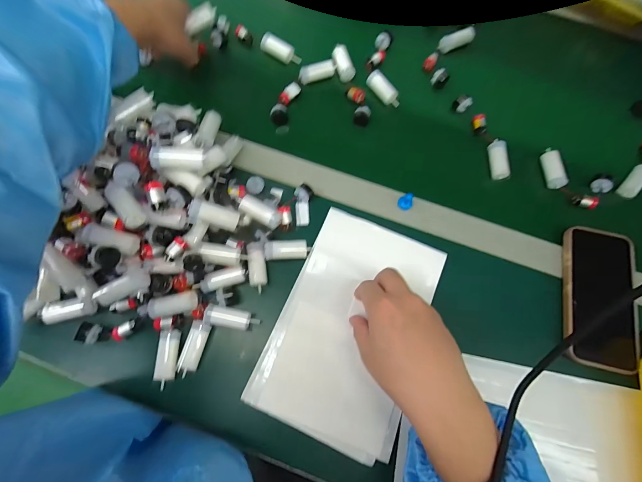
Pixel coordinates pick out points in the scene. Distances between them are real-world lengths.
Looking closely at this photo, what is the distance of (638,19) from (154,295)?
33.04 inches

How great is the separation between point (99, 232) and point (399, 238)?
31.9cm

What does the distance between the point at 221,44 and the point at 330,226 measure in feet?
1.138

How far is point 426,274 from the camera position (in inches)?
14.48

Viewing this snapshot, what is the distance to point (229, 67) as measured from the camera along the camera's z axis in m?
0.521

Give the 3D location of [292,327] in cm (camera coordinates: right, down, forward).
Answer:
(-3.2, 9.8, 35.7)

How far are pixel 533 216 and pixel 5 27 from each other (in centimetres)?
57.0

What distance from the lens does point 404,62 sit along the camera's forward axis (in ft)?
1.624

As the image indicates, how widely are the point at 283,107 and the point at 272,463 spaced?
16.88 inches

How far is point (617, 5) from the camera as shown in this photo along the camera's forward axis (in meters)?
0.542

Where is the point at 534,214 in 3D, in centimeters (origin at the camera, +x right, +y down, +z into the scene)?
(29.3, -3.6, 43.2)

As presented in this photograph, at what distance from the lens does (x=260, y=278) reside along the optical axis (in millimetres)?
361

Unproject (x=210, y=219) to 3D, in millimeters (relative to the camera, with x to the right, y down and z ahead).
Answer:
(-114, -22, 324)

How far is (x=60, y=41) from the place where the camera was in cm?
26.1

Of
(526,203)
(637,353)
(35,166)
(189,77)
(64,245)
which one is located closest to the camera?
(35,166)

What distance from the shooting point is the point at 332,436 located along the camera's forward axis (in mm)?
325

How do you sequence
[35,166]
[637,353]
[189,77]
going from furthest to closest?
1. [189,77]
2. [637,353]
3. [35,166]

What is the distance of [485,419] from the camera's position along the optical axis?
238mm

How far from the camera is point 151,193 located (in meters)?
0.295

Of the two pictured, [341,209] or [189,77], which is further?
[189,77]

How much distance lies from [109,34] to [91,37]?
0.65 inches

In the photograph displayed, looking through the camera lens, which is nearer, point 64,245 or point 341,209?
point 64,245

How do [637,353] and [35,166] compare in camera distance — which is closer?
[35,166]
